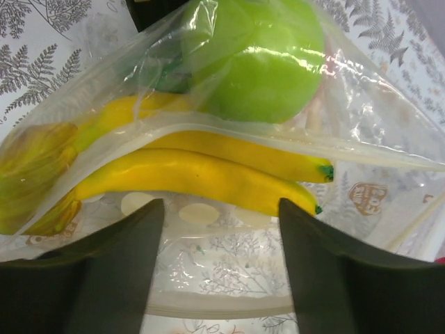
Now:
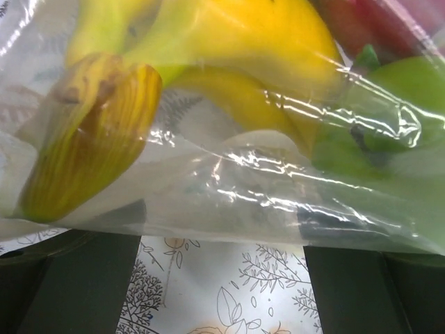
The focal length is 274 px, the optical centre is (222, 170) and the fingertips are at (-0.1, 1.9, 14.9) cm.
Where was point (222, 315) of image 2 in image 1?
[188, 324]
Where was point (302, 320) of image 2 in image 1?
[253, 323]
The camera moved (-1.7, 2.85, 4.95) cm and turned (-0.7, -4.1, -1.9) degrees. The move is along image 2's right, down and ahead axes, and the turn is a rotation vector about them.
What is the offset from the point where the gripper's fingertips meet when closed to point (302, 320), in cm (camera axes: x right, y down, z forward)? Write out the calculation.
Same point in image 1: (253, 323)
Lens distortion: small
With the camera's turn undone = (253, 323) rotated by (0.7, 4.1, 1.9) degrees = (268, 321)
Shift in x = 268 - 302 = -34 px
Pixels from centre = 268 - 222 = 46 px
Depth = (focal length * move right - pixels from centre * move ahead) / shift = (274 * (-1.7) - 46 * 4.95) / (-34) = (-465.8 - 227.7) / (-34) = -693.5 / (-34) = 20.4 cm
Right of the camera = (x - centre x) * depth / focal length = (302 - 222) * 20.4 / 274 = 6.0 cm
Down from the camera = (y - centre y) * depth / focal length = (320 - 170) * 20.4 / 274 = 11.2 cm
From the fingertips = (right, down, depth) - fingertips = (6.0, 11.2, 20.4) - (-0.1, 1.9, 14.9) = (6.1, 9.3, 5.5) cm
Would closing now pinch that exact spot? no
